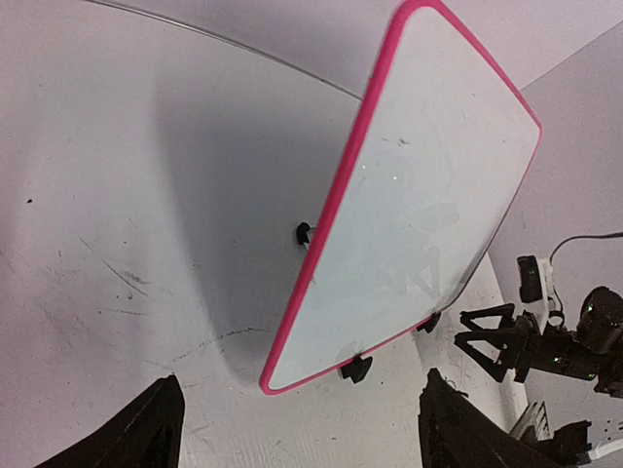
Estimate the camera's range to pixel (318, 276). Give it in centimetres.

17.7 cm

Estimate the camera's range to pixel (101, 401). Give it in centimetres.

17.4 cm

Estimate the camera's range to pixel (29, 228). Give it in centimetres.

18.7 cm

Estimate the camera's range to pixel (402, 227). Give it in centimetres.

20.9 cm

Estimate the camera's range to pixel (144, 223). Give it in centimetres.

25.2 cm

